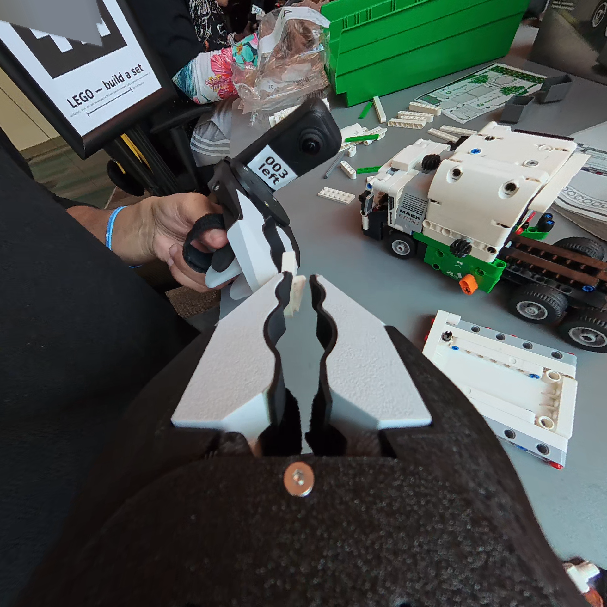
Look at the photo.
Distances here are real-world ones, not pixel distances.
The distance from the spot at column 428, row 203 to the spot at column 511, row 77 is 397 millimetres.
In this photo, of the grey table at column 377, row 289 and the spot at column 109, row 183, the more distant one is the spot at column 109, row 183.
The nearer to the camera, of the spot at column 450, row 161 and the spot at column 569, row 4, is the spot at column 450, row 161.
